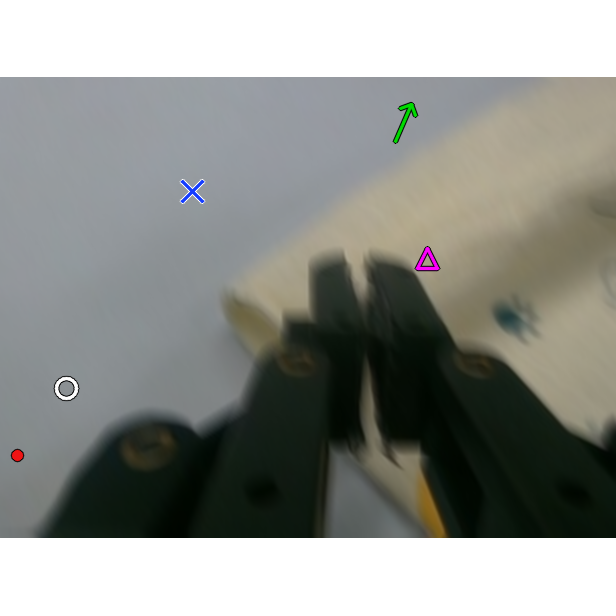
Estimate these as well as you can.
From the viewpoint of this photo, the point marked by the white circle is 14.0 centimetres away.
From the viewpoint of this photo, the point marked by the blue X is 18.2 centimetres away.
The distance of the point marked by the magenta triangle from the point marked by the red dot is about 13.3 centimetres.
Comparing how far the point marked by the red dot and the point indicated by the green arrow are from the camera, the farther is the point indicated by the green arrow.
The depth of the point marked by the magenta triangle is 13.0 centimetres.
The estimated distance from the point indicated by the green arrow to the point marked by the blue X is 11.4 centimetres.
